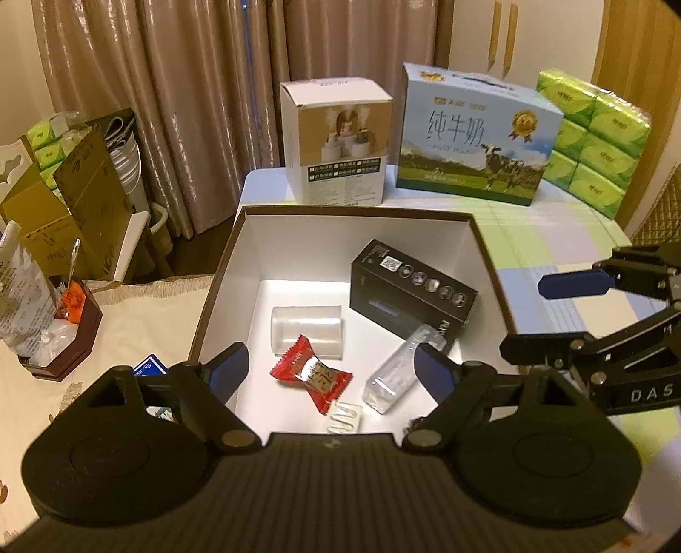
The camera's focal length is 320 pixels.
(1) How far away from the viewer does the spot at (x=296, y=257) sit, in cm? A rough figure will do. Leave out the unit.
Solution: 36
(2) Which is nearest the camera out of the spot at (x=247, y=406) and the spot at (x=296, y=242)?
Solution: spot at (x=247, y=406)
(3) So how far away from us is the spot at (x=364, y=103) in this picture, in cm? A rough figure will do. Leave out the unit.
Solution: 36
(4) Give me the depth of the spot at (x=258, y=428). Use cm. A rough figure will do. Leave out the unit.
Solution: 27
(5) The spot at (x=296, y=257) and the spot at (x=258, y=428): distance, in cm? A rough figure will do. Leave out the unit.
Solution: 19
(6) Along the viewing direction, how far away is the spot at (x=478, y=65), in cm? A rough figure will do. Leave out the unit.
Solution: 85
